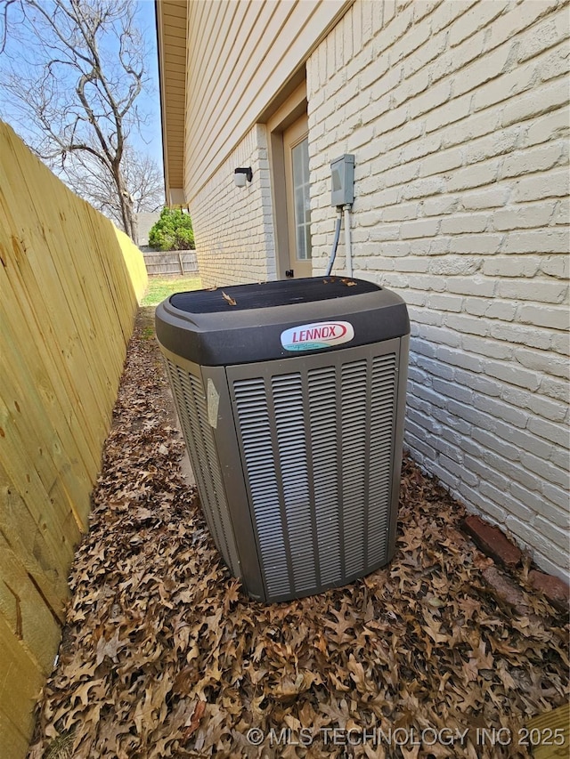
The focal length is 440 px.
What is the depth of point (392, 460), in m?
1.632
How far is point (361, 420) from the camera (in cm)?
151.3
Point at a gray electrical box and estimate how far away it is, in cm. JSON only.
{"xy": [343, 181], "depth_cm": 247.2}
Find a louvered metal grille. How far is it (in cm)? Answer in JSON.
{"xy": [320, 469], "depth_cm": 151.1}
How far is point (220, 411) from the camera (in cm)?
137.1
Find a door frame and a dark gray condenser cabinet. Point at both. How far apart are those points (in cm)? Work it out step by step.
Door frame: pixel (279, 169), depth ≈ 380.9 cm
Dark gray condenser cabinet: pixel (292, 423), depth ≈ 143.1 cm
Gap across the image ≈ 195.6 cm
Depth gap = 380.9 - 143.1 = 237.8 cm
Straight-line distance = √(gap across the image² + depth gap²) = √(195.6² + 237.8²) = 307.9 cm
